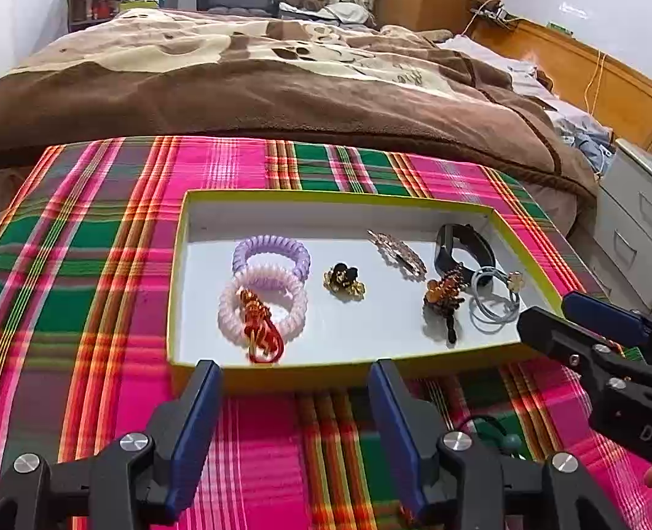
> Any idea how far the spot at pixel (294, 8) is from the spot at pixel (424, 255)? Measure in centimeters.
252.0 cm
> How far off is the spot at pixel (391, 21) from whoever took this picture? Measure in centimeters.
216.5 cm
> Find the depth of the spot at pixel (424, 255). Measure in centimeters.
31.0 cm
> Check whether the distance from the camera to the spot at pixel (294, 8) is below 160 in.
yep
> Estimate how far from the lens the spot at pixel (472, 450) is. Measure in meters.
0.074 m
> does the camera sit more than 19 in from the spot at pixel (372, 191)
nope
